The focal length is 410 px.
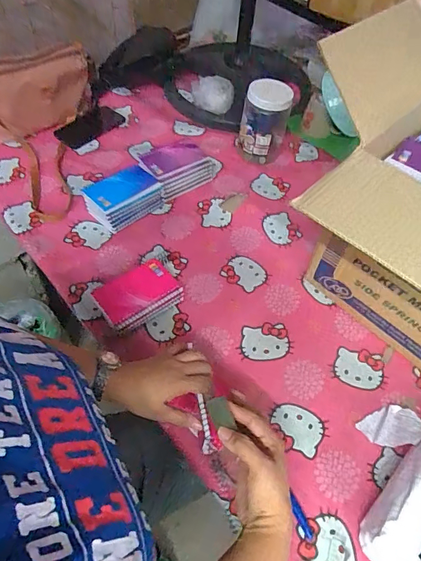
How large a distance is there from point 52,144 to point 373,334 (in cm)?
79.2

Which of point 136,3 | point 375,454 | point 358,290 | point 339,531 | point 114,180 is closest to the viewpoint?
point 339,531

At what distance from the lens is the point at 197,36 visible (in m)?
1.230

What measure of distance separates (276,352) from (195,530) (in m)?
0.721

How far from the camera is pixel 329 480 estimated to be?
0.570 m

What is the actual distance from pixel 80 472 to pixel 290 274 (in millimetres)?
558

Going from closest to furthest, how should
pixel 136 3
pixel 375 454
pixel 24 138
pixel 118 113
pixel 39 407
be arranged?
pixel 39 407
pixel 375 454
pixel 24 138
pixel 118 113
pixel 136 3

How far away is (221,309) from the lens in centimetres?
71.3

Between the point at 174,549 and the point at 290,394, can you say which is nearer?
the point at 290,394

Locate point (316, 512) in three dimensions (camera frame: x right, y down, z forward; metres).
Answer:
(0.142, 0.310, 0.547)

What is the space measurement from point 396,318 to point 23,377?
21.70 inches

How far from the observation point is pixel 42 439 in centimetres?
28.6

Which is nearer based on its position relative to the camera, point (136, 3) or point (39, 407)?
point (39, 407)

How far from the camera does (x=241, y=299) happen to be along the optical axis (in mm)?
733

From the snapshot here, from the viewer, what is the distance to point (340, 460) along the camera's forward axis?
585mm

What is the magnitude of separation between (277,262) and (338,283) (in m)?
0.133

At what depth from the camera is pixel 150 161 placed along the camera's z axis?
849mm

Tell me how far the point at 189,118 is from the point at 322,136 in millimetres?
334

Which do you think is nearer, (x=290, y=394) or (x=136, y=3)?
(x=290, y=394)

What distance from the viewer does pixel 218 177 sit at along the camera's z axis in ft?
2.983

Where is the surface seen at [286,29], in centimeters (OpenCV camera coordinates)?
(24.0, -79.5, 129.3)

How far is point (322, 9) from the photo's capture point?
103.1 centimetres

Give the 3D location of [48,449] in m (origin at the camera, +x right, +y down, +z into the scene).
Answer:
(-0.113, 0.118, 0.285)
